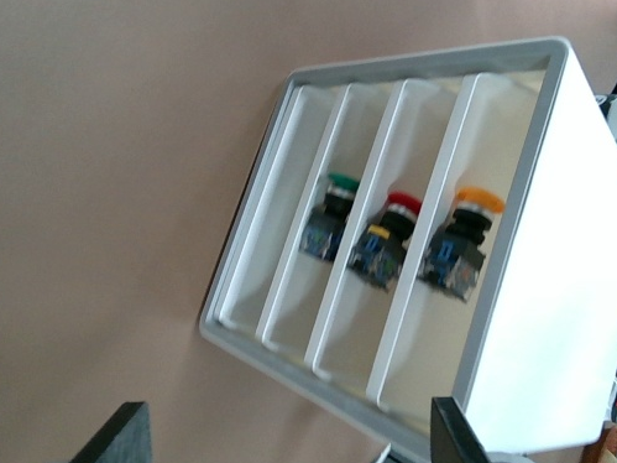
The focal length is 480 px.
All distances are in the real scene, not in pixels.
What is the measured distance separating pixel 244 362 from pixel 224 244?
14.1 cm

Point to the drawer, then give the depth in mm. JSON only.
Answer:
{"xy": [506, 238], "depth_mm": 289}

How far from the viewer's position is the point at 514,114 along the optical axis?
359 mm

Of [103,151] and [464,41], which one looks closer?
[103,151]

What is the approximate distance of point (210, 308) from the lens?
480 mm

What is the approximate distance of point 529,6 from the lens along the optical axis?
83.4cm

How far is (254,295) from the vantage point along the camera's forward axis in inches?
19.00

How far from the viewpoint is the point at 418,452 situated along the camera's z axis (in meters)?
0.288

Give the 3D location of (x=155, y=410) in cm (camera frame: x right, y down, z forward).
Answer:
(-15.0, 17.6, 47.4)

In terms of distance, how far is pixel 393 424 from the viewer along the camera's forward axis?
0.305 metres

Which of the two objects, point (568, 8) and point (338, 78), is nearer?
point (338, 78)

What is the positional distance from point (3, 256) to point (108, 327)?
0.345ft

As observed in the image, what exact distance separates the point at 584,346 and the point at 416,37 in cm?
43.5

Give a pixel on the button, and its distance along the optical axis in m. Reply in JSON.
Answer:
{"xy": [464, 243], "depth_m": 0.335}

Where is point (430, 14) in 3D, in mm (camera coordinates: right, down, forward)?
(168, -298, 649)

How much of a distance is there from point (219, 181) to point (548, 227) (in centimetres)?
29.9

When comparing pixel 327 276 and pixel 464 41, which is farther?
pixel 464 41

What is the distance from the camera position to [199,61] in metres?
0.439

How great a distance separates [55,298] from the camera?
394 millimetres
